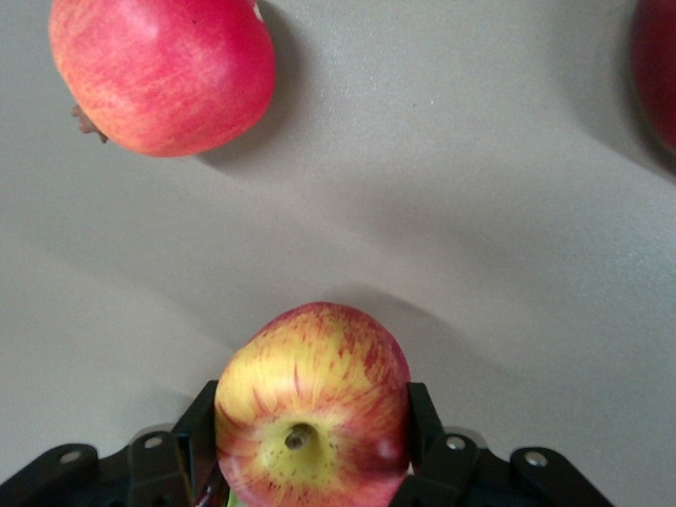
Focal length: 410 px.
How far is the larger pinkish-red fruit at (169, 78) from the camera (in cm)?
14.1
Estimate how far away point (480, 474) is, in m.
0.104
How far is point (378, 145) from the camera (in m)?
0.188
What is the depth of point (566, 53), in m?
0.164
